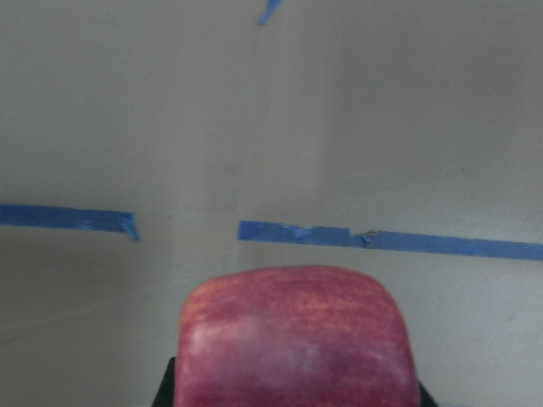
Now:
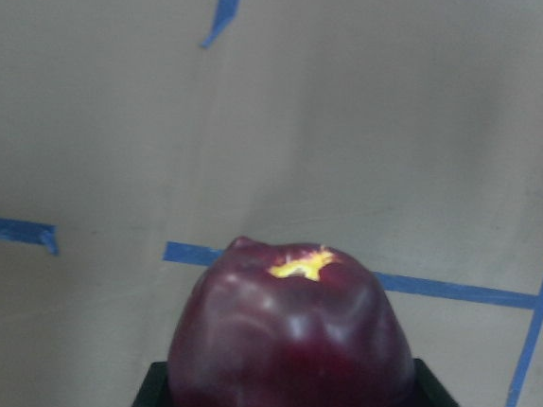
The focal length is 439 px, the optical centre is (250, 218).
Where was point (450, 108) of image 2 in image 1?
[521, 58]
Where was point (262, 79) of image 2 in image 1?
[322, 49]
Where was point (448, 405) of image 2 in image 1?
on the gripper
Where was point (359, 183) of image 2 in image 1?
[428, 145]
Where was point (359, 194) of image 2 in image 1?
[430, 157]
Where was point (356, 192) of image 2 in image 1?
[426, 156]
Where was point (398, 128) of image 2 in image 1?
[466, 84]
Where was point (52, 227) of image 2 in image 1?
[131, 214]
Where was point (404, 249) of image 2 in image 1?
[481, 211]
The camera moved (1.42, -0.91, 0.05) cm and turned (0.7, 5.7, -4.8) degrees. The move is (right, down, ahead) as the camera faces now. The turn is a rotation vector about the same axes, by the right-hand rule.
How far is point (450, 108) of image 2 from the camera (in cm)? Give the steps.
In image 1: (521, 58)
Lens distortion: small
Without the rotation = (521, 58) rotated by (-0.7, -5.7, 4.8) degrees = (474, 93)
Shift in x = 474 - 450 = 24 px
Pixels from centre = 474 - 250 = 224 px
Depth = (focal length * move right - pixels from centre * move ahead) / shift = (439 * 1.42 - 224 * 0.05) / 24 = (623.38 - 11.2) / 24 = 612.18 / 24 = 25.5 cm
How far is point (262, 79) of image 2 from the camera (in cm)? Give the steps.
In image 1: (322, 49)
Lens distortion: small
Without the rotation = (322, 49) rotated by (-0.7, -5.7, 4.8) degrees = (291, 62)
Shift in x = 291 - 262 = 29 px
Pixels from centre = 291 - 250 = 41 px
Depth = (focal length * move right - pixels from centre * move ahead) / shift = (439 * 1.42 - 41 * 0.05) / 29 = (623.38 - 2.05) / 29 = 621.33 / 29 = 21.4 cm
